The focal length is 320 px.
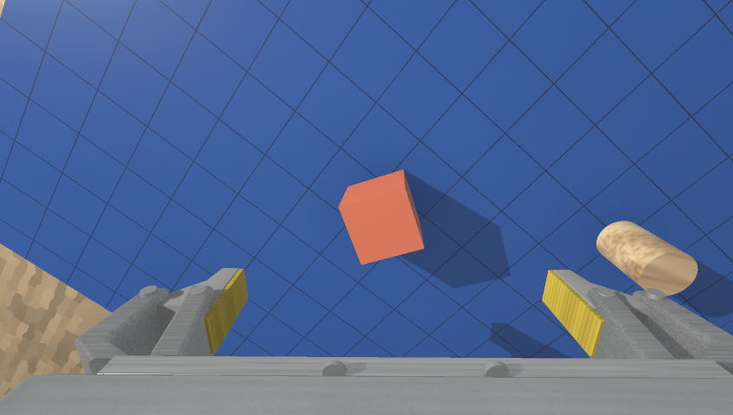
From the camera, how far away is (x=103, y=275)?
0.708 ft

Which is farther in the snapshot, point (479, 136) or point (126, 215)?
point (126, 215)

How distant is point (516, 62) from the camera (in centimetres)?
15.0

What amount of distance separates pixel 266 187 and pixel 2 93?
0.152 metres

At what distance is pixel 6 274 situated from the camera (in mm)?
1040

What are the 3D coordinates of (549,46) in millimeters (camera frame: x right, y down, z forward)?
(83, -73, 146)

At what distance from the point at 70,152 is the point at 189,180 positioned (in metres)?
0.071

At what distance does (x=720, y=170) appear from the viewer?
15.9 cm

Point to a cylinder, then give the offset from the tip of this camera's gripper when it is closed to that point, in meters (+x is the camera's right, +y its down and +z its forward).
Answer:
(646, 258), offset (0.115, -0.006, 0.026)

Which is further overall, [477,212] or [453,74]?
[477,212]

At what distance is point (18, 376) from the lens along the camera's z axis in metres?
1.215

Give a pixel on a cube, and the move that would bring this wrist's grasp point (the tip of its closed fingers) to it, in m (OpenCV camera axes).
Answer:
[381, 218], offset (-0.004, -0.023, 0.030)

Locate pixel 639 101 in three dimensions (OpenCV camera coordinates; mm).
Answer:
(128, -50, 151)

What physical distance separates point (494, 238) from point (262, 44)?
15.8 cm

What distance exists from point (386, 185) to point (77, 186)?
0.614 ft

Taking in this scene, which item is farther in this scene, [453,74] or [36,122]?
[36,122]

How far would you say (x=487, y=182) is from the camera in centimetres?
17.1

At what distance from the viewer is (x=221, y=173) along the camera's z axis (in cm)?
18.2

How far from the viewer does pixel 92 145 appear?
0.600 ft
